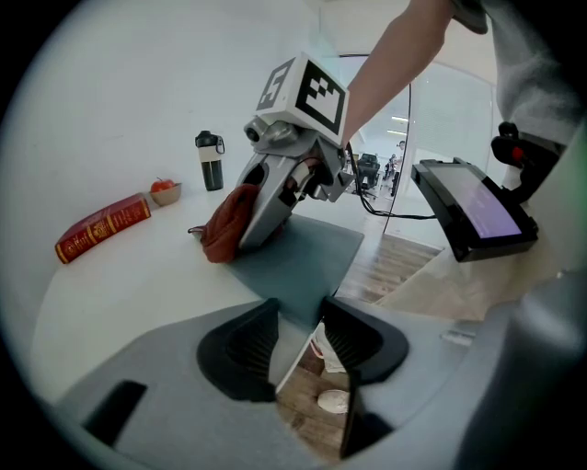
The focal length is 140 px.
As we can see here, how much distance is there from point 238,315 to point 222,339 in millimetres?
26

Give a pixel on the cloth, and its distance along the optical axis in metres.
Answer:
[222, 237], 0.123 metres

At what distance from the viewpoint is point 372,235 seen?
1861 millimetres

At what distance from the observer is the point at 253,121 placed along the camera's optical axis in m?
0.113

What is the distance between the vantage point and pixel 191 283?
129 millimetres

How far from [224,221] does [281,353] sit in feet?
0.425

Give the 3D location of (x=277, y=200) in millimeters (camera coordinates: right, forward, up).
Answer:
(-14, 119, 30)

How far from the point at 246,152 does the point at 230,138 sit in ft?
0.365

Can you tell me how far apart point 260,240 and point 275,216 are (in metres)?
0.030

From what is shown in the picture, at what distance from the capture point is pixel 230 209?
0.395 feet

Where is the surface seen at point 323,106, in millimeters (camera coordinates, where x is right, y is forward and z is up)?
(24, 86, 105)

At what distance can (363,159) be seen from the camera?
9.351 ft

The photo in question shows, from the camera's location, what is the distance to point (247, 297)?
0.126 meters

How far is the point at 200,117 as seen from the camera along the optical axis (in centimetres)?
38.4

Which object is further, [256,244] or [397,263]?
[397,263]

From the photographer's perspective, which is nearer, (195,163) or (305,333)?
(305,333)

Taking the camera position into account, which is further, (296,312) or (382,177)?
(382,177)

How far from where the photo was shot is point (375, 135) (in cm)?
295.0
